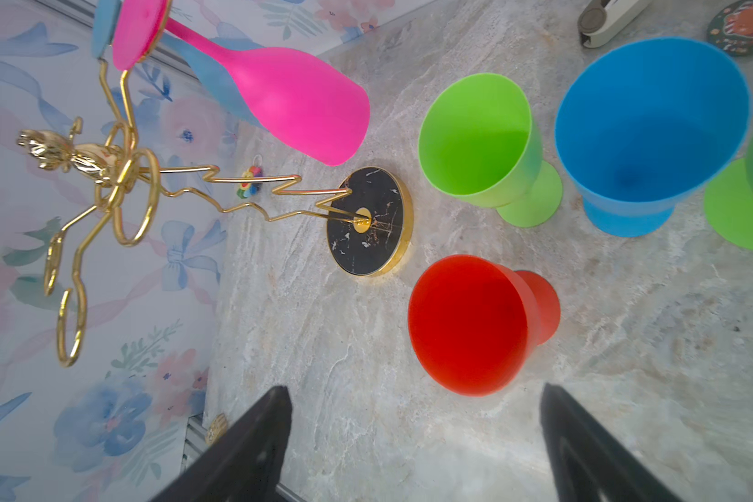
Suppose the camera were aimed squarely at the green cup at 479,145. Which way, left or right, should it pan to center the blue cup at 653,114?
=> right
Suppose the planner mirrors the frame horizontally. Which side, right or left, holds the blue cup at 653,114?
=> left
